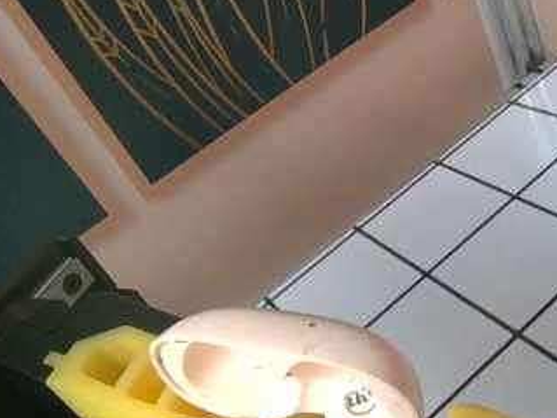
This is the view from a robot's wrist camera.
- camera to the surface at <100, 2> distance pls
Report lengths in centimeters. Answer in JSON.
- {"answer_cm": 54.5}
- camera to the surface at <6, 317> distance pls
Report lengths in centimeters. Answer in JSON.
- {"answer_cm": 17.5}
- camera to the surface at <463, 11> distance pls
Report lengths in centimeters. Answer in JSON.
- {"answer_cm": 69.1}
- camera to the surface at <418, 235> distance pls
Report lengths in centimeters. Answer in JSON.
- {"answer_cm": 56.7}
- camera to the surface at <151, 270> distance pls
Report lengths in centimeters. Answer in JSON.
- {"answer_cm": 63.0}
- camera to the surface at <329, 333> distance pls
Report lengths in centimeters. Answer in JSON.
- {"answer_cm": 11.6}
